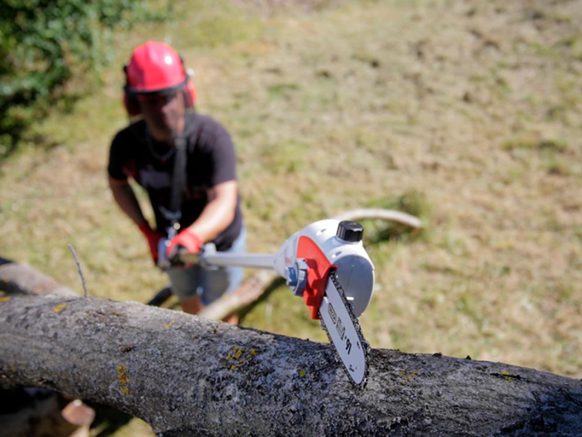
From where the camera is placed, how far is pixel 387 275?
13.5 ft

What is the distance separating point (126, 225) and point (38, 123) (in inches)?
123

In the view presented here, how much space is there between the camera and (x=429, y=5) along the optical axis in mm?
9513

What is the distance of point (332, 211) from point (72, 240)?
3.05 metres

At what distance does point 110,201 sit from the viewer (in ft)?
17.8

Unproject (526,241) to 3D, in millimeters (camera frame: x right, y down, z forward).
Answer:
(2443, 239, 4358)

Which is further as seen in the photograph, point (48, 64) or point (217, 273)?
point (48, 64)

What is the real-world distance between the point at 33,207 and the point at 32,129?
80.2 inches

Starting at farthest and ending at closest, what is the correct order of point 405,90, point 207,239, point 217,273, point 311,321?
point 405,90, point 311,321, point 217,273, point 207,239

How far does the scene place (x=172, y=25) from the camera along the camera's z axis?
349 inches

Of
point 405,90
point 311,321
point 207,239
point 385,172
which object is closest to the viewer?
point 207,239

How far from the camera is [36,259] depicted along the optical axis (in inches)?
184

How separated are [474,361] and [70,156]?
252 inches

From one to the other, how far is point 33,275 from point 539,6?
1013 centimetres

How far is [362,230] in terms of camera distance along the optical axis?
1.22m

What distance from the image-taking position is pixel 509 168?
5.30 m

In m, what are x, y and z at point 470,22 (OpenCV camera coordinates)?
(3.72, -4.05, 8.68)

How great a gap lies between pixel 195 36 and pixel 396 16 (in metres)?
4.46

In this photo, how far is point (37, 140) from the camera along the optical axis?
6.51 metres

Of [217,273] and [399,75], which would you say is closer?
[217,273]

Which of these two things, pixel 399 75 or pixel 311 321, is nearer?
pixel 311 321

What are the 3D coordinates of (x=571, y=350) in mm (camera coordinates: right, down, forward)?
(2253, 1060, 3373)

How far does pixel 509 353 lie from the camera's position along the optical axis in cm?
339
